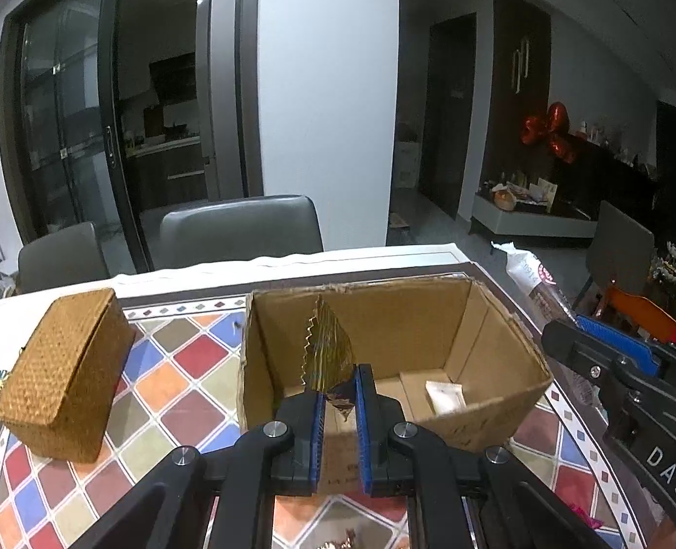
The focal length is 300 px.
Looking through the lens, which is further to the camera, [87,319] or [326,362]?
[87,319]

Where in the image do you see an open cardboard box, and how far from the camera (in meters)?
(490, 419), 0.176 meters

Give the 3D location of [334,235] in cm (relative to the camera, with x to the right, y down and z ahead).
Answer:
(-1.5, -18.7, 144.6)

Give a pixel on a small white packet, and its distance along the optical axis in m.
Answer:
(444, 397), 0.306 m

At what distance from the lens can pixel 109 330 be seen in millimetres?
333

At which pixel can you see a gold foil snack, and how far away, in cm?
[326,350], 9.3 cm

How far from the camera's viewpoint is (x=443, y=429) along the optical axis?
6.64 inches

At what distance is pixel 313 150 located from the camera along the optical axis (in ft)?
3.949

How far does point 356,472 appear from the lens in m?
0.194

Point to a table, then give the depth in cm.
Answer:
[187,404], 31.4 cm

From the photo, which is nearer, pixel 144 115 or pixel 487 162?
pixel 487 162

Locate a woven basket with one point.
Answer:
(64, 370)

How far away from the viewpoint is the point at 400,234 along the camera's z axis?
1820 millimetres

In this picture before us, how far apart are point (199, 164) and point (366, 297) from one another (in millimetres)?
3158

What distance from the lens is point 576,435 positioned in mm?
254

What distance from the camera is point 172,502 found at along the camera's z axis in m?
0.045

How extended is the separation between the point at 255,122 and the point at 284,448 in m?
1.264

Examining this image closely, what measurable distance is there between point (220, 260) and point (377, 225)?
98.1 centimetres

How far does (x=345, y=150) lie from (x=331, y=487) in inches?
49.19

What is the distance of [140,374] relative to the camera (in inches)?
13.58

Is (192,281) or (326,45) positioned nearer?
(192,281)

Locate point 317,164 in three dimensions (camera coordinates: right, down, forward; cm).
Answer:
(-8.7, -47.7, 124.0)
